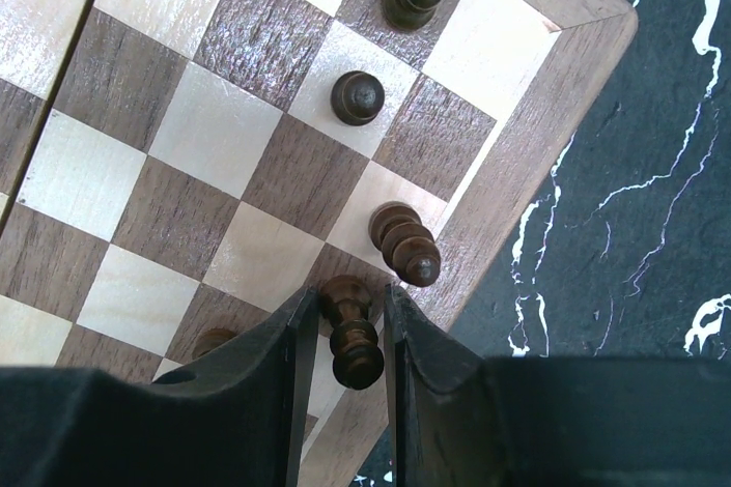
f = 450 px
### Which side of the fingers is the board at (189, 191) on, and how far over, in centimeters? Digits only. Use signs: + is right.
-4.8

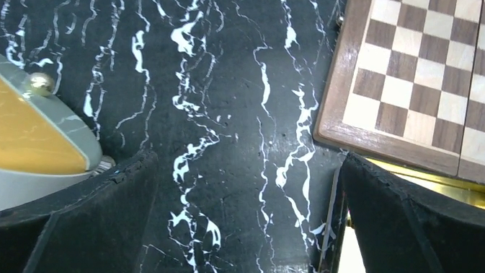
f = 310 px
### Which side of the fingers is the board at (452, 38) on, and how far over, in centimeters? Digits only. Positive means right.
21.9

